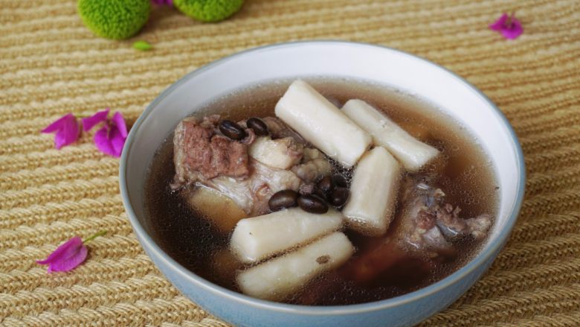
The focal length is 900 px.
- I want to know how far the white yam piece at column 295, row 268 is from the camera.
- 36.5 cm
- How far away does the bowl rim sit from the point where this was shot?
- 32.4 cm
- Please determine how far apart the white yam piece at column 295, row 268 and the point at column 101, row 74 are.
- 20.8 cm
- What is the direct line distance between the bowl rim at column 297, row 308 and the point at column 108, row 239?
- 13.1 cm
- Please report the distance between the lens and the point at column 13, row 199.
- 43.7 cm
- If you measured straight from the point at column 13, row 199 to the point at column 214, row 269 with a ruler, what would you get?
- 12.6 cm
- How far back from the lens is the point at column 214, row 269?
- 36.9 cm
